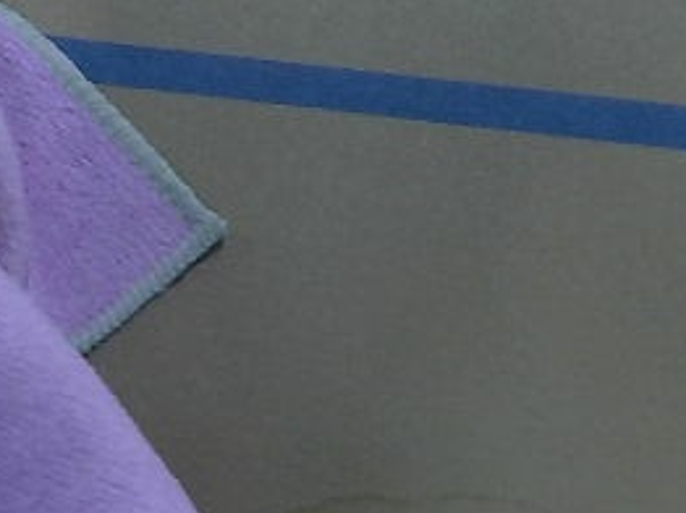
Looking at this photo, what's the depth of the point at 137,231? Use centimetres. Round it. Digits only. 28
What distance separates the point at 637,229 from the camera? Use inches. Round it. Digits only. 11
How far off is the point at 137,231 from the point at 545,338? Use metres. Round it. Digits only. 0.10
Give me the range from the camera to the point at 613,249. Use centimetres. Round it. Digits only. 29
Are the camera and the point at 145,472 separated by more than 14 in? nope
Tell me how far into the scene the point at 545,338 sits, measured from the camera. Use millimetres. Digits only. 285
